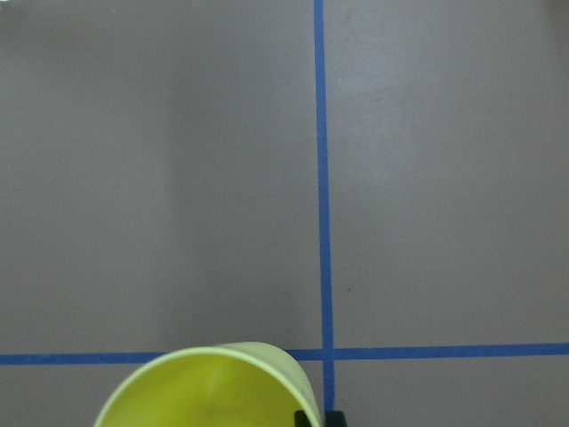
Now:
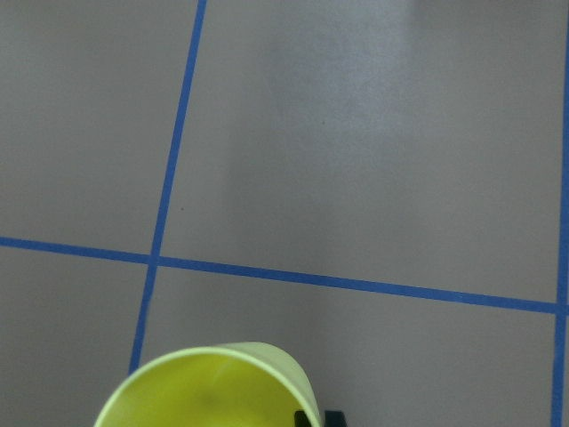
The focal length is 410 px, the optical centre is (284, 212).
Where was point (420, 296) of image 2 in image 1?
out of view
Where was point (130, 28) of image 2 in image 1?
[252, 97]
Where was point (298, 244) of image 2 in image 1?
[505, 311]
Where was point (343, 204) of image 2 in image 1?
[544, 257]
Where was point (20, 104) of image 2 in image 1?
[143, 200]
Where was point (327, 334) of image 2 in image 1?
[567, 412]
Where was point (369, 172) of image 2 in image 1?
[563, 217]
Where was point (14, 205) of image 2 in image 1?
[160, 318]
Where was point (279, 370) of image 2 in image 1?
moved
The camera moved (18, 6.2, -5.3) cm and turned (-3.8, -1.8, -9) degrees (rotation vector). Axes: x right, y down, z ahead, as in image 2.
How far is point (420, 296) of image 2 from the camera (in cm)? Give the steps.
Match in image 1: out of view, so can't triangulate
Estimated depth ≈ 39.9 cm
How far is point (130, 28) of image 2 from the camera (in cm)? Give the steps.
Match in image 1: (252, 97)
Lens distortion: small
Without the rotation = (252, 97) rotated by (3.8, 1.8, 9) degrees = (285, 65)
Disparity in x = 285 − 130 = 155 px
Pixels from centre = 285 − 284 = 1 px
Depth = (focal length × move right − pixels from centre × move ahead) ÷ disparity = (410 × 18 − 1 × (-5.3)) ÷ 155 = (7380 − (-5.3)) ÷ 155 = 7385.3 ÷ 155 = 47.6 cm
